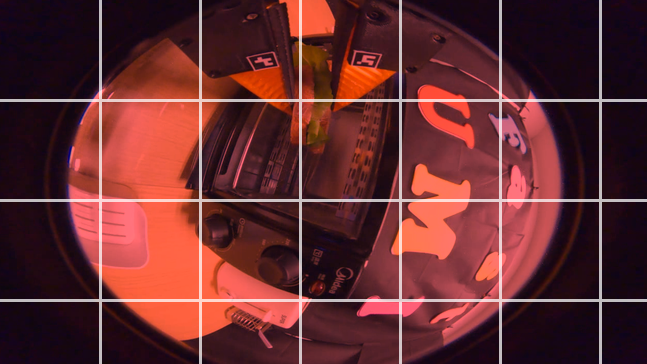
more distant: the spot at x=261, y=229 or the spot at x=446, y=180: The spot at x=446, y=180
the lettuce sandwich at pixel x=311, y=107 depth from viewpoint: 4.5 in
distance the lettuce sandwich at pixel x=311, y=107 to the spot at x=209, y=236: 5.4 in
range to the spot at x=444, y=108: 19.3 in
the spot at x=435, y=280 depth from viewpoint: 17.0 in
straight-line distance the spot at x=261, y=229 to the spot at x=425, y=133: 24.6 in
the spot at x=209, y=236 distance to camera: 3.9 in
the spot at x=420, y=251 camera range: 18.1 in
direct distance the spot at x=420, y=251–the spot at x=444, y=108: 25.6 in
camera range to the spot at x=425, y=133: 20.0 in
